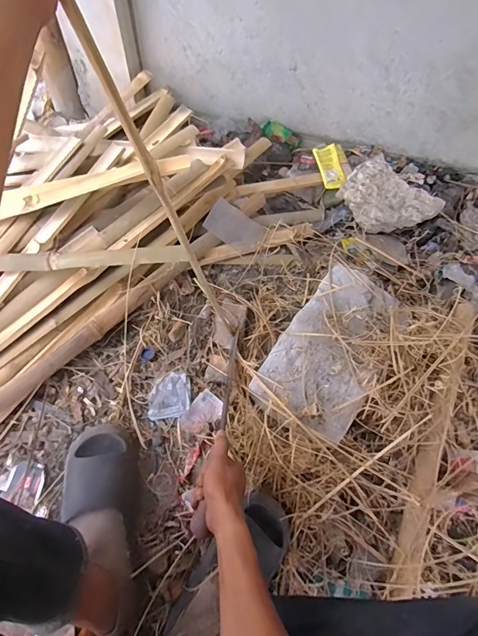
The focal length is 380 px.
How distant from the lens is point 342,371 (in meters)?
0.722

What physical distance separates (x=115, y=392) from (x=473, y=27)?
1.030 m

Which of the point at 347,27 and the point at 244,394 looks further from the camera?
the point at 347,27

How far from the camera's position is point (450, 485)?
2.197ft

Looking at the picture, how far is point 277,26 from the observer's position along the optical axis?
87.8 centimetres

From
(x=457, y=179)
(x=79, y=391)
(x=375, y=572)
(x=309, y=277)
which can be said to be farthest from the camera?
(x=457, y=179)

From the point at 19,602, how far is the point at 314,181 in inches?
38.97

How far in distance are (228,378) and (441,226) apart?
2.251 feet

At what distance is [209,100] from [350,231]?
1.751 ft

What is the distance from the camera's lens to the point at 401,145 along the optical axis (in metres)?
1.025

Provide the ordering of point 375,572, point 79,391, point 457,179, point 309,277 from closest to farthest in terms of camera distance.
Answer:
point 375,572 < point 79,391 < point 309,277 < point 457,179

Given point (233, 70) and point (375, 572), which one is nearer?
point (375, 572)

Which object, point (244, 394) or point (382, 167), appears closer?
point (244, 394)

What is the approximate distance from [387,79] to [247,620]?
3.507ft

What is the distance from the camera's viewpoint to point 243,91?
101.8cm

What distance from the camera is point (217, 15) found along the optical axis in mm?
894

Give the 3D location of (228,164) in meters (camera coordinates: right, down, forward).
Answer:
(-0.024, -0.349, 0.874)

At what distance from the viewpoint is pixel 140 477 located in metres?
0.727

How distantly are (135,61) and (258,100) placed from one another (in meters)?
0.336

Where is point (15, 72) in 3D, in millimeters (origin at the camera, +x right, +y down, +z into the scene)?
(-135, -148, 233)

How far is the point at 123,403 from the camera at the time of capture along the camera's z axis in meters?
0.771

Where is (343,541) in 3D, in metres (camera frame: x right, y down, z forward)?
(0.182, 0.389, 0.668)

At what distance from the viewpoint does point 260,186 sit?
970 millimetres
